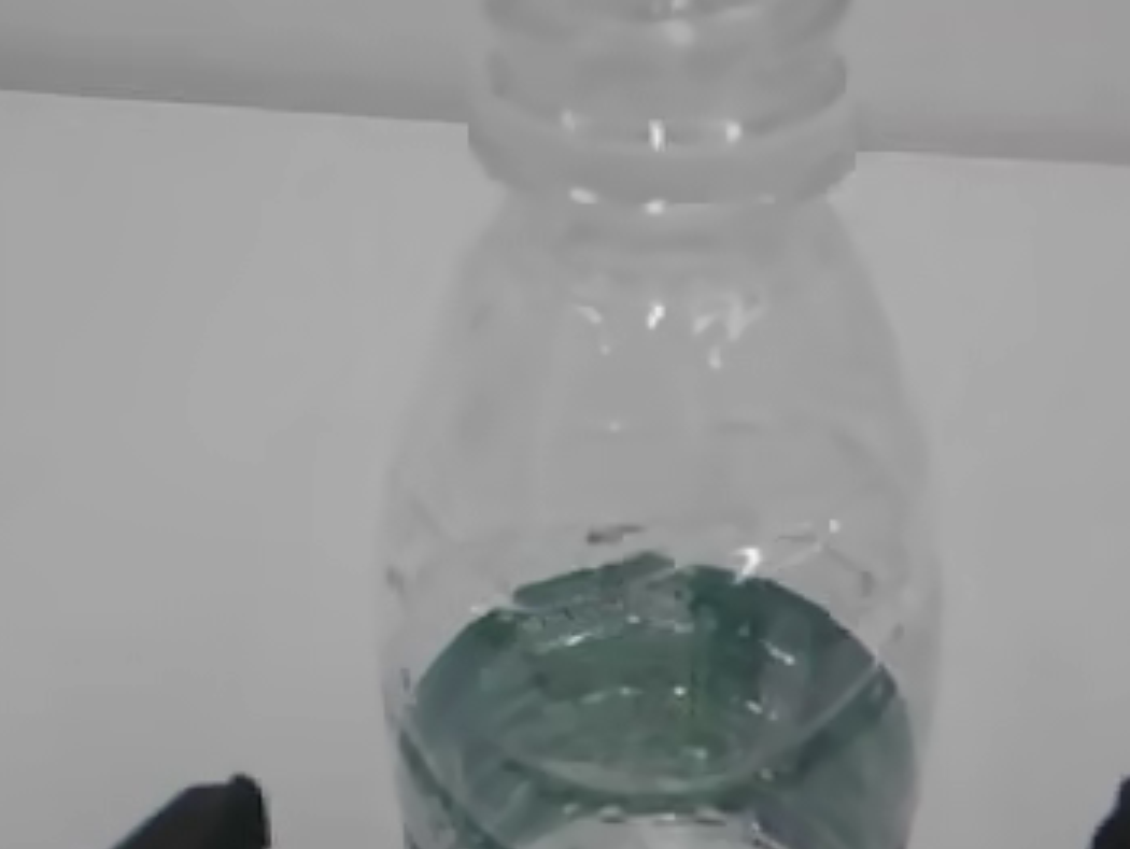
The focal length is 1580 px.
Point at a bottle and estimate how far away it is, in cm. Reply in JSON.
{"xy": [663, 614], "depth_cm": 14.9}
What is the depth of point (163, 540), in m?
0.338
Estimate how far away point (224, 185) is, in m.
0.464
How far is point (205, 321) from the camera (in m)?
0.406
